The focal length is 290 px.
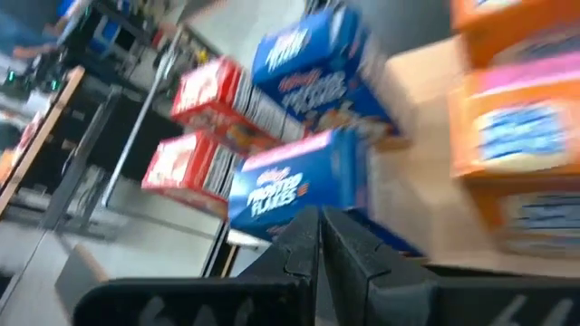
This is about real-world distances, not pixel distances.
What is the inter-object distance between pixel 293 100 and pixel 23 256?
16.123 feet

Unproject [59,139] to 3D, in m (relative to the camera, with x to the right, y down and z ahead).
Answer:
(-1.819, -0.201, 2.264)

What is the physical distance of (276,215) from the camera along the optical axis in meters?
0.132

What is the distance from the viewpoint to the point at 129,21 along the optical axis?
2832 mm

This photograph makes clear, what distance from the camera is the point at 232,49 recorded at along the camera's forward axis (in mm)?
2670

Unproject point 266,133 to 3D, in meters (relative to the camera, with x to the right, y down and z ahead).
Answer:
(-0.024, -0.030, 0.272)

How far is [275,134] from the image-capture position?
28.3cm

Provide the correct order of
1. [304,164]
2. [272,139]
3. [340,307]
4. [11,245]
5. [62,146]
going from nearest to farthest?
[340,307]
[304,164]
[272,139]
[62,146]
[11,245]

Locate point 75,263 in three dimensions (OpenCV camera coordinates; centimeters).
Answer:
(-204.5, 92.7, 273.6)

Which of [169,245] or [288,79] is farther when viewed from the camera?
[169,245]

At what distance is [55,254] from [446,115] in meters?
4.017

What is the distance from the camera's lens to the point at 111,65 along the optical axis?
3.257 meters

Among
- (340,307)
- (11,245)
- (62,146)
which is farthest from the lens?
(11,245)

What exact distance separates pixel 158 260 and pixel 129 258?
426 mm

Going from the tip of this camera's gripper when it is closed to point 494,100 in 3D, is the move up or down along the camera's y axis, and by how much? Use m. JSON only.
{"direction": "up", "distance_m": 0.041}

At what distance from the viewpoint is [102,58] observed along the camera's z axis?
3192 mm

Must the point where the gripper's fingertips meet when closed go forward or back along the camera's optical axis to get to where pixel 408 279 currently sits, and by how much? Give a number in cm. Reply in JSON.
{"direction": "back", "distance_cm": 5.2}

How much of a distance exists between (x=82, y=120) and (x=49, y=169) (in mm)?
449

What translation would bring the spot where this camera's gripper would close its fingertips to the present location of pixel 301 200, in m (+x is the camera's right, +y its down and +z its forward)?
(-0.006, -0.004, 0.016)

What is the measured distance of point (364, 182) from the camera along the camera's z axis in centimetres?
12.9

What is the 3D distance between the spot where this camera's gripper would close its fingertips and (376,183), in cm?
4.4

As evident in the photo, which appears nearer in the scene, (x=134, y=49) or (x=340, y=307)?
(x=340, y=307)

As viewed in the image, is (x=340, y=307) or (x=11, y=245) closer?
(x=340, y=307)

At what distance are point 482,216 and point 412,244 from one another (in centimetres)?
5.2

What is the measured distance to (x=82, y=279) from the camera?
2.510m

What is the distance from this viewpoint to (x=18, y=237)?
3610 millimetres

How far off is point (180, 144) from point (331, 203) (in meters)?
0.153
